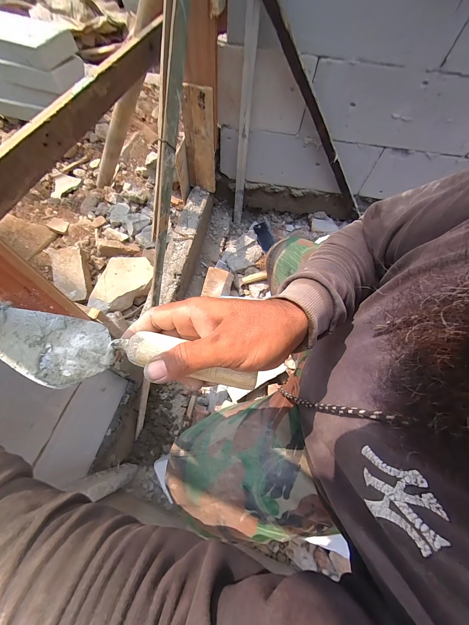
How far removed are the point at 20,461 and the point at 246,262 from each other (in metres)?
0.93

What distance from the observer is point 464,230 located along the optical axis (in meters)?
0.20

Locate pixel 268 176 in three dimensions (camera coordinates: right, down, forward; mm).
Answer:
(144, -581, 1005)

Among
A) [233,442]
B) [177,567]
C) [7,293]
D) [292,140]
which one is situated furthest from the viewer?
[292,140]

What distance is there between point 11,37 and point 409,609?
186.5 centimetres

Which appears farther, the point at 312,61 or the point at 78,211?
the point at 78,211

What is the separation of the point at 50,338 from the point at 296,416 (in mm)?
391

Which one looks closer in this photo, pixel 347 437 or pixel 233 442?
pixel 347 437

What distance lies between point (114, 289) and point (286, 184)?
0.83 meters

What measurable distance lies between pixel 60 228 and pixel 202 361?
3.757 feet

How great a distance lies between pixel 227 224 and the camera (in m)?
1.15

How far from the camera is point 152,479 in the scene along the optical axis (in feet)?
2.19

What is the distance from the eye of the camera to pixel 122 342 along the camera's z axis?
0.22m

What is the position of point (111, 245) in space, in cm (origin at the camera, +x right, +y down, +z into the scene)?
(-50.8, -27.6, 97.4)

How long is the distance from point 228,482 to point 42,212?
1.36 meters

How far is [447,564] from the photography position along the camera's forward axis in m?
0.14

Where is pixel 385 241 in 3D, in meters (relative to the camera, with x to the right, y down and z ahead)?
(0.181, -0.085, 0.282)

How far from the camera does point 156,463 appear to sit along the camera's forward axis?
0.63 metres

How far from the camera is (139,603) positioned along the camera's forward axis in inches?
6.56

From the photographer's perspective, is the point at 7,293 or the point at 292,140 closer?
the point at 7,293

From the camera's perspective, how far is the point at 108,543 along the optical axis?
7.52 inches

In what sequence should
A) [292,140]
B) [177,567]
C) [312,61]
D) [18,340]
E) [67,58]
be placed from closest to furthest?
[177,567], [18,340], [312,61], [292,140], [67,58]

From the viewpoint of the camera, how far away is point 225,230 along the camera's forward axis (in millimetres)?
1116
